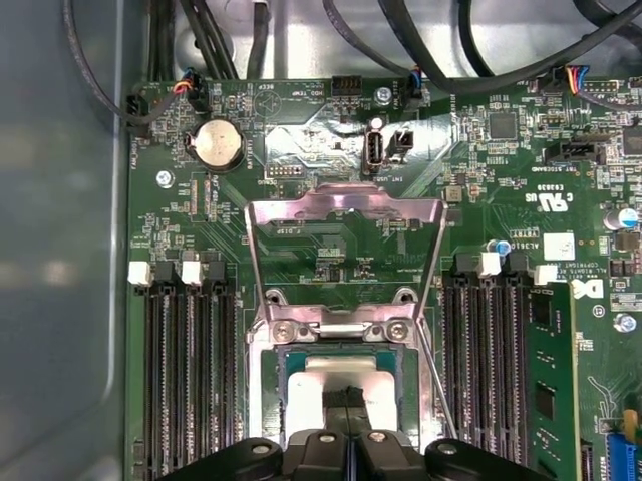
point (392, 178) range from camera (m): 0.17
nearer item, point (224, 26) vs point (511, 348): point (511, 348)
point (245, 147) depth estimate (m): 0.17
